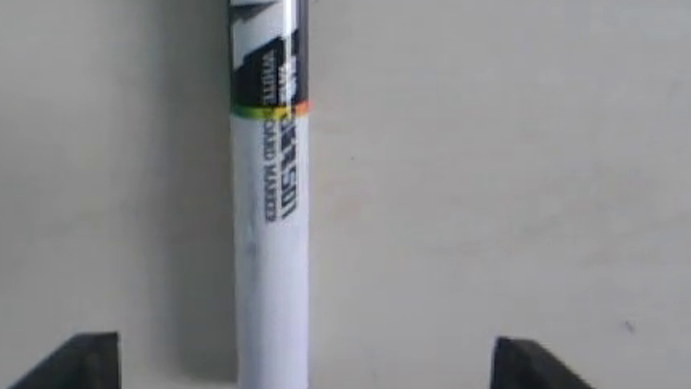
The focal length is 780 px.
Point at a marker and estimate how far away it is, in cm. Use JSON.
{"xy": [272, 157], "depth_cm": 14.6}
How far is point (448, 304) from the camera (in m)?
0.176
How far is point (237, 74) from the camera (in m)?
0.143
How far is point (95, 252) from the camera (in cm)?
16.8
